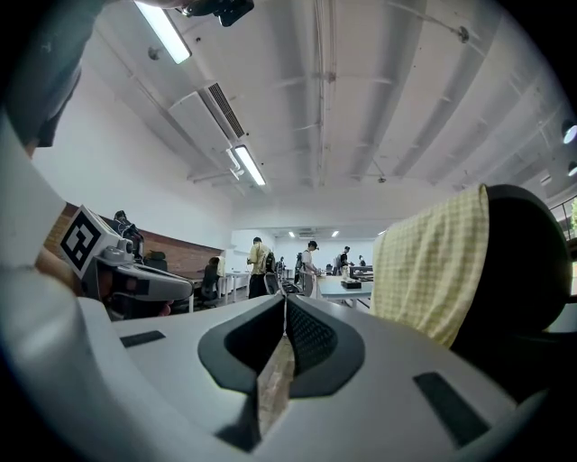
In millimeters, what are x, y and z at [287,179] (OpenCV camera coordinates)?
(-44, -1418, 3828)

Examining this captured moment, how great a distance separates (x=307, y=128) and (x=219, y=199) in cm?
319.3

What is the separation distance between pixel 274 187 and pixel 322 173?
1548mm

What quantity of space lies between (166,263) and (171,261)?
38.3cm

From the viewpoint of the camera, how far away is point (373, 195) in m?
3.702

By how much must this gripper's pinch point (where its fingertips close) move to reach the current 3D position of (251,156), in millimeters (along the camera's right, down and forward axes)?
(-672, -1375, 2207)

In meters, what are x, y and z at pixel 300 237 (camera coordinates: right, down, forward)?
(0.454, 0.373, 5.125)

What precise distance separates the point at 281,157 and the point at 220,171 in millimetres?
1455

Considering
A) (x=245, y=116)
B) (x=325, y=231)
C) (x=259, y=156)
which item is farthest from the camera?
(x=325, y=231)

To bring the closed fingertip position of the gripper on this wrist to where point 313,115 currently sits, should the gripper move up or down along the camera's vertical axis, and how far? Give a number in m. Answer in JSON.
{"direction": "up", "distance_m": 2.032}

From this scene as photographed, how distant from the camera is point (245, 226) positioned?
14.512ft

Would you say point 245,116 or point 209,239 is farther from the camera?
point 209,239

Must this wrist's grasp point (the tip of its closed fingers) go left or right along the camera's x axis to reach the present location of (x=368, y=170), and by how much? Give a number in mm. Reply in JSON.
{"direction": "right", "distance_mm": 2213}

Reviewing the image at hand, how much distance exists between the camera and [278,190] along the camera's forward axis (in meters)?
4.366

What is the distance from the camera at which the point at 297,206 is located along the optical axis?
421.9 cm

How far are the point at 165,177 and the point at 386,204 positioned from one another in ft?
18.759

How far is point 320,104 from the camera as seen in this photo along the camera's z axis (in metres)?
1.743

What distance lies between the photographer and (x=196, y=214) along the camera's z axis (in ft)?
10.133

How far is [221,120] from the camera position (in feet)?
4.887

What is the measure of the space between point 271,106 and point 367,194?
344.8 cm

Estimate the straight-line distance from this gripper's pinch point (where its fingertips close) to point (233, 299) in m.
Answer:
4.114

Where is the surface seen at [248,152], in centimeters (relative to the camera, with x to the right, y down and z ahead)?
(-71.4, -134.6, 218.8)

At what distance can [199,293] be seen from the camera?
233.0 centimetres

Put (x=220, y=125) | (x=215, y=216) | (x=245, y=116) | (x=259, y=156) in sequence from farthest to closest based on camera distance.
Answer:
(x=215, y=216)
(x=259, y=156)
(x=245, y=116)
(x=220, y=125)

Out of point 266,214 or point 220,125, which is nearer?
point 220,125

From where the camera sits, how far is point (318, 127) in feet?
7.154

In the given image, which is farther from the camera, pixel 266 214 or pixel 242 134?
pixel 266 214
